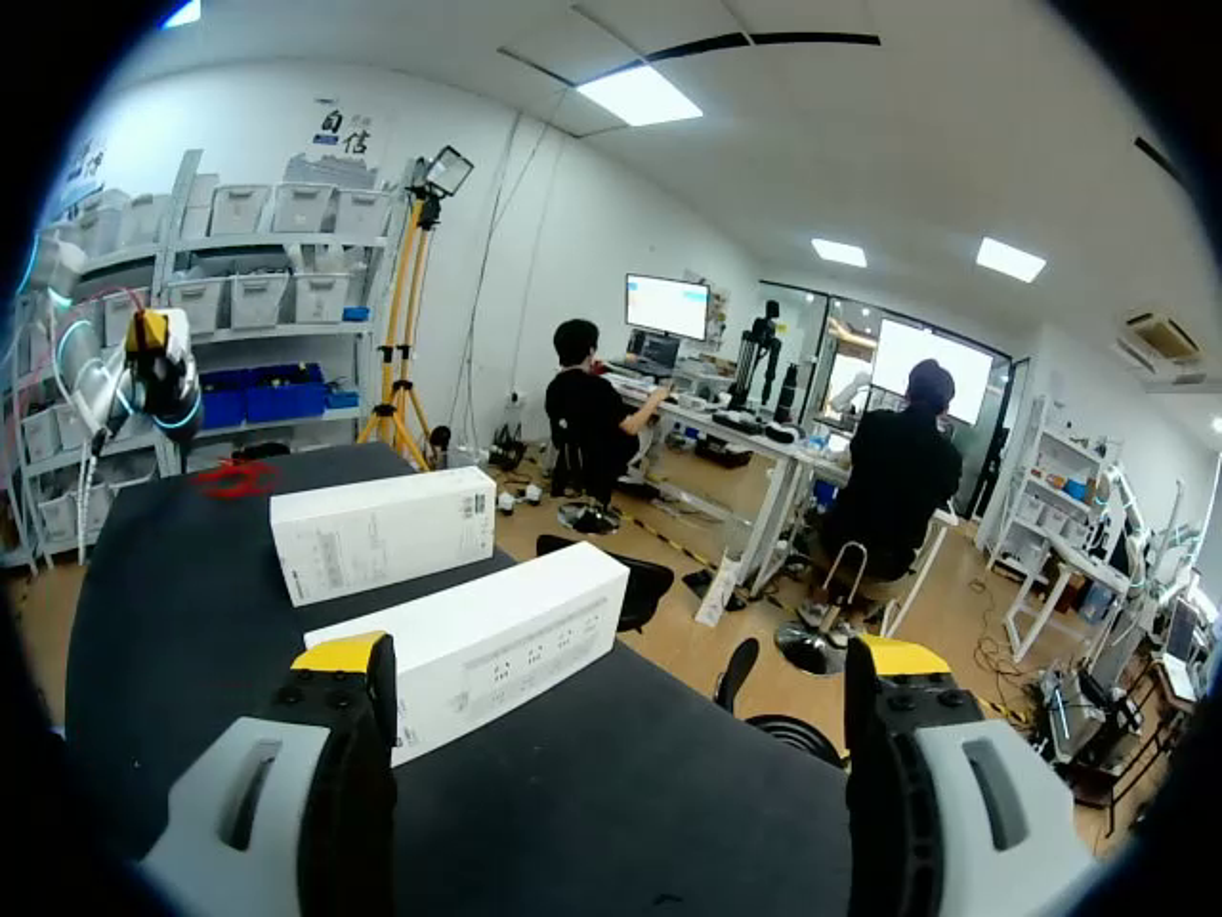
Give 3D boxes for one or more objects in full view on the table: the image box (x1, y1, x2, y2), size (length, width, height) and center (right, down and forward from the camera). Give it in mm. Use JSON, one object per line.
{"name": "white box", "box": [306, 543, 628, 766], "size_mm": [273, 96, 110], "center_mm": [-108, 163, 287]}

